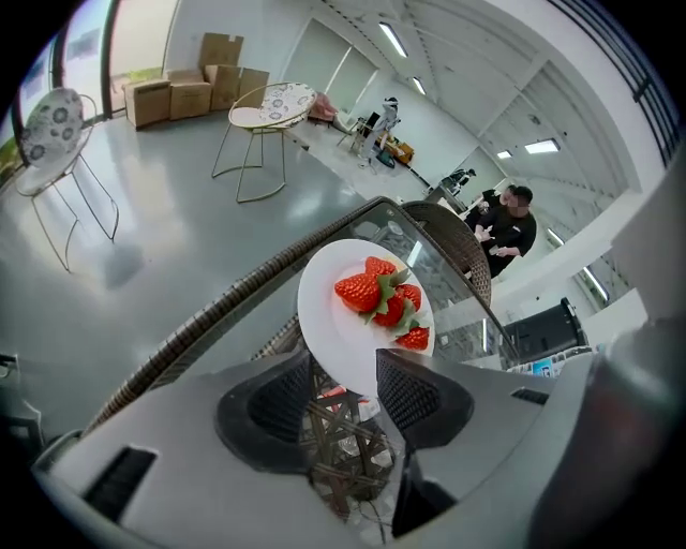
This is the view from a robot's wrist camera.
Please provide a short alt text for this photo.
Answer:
A wide-angle view from a gripper shows red fruit on a table in a bright, spacious room with chairs and people in the background.
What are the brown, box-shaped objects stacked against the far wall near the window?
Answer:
Cardboard boxes
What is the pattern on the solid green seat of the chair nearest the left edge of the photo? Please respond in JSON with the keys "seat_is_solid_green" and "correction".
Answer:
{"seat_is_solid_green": false, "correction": "The chair is not solid green; it is a pale colour with a dark, rounded floral-like pattern."}
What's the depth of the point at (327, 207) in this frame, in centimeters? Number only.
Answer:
125.8
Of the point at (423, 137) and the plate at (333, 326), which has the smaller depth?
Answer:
plate at (333, 326)
